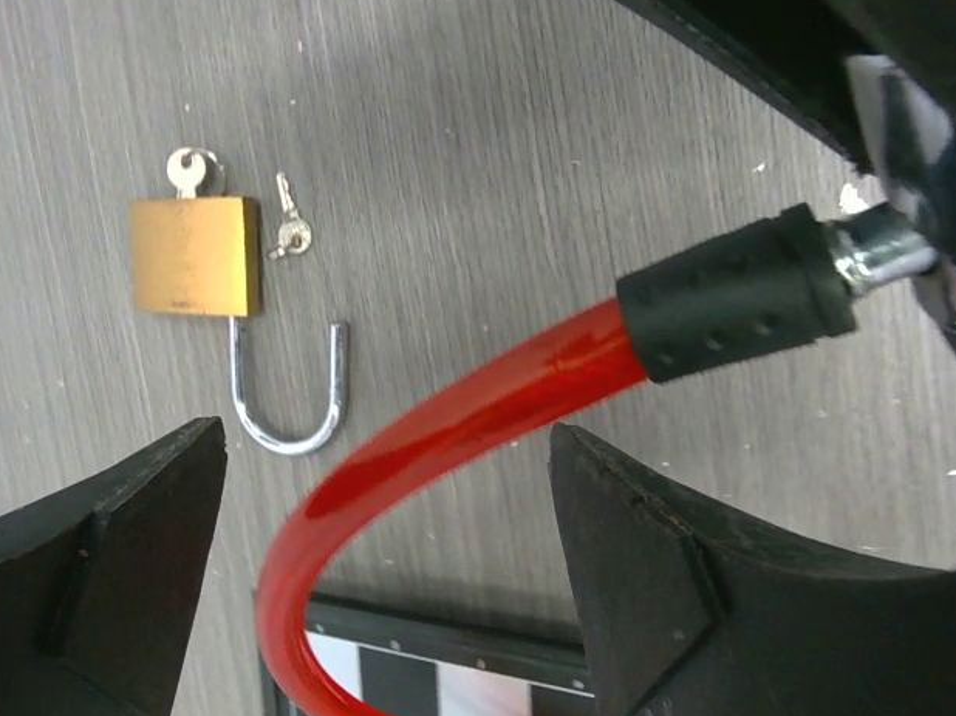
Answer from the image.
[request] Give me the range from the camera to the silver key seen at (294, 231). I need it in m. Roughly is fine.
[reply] 0.28 m.
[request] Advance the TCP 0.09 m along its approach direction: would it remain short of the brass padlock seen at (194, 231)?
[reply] Yes.
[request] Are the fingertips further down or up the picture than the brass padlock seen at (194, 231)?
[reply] Down.
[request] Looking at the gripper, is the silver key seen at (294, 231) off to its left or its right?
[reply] Left.
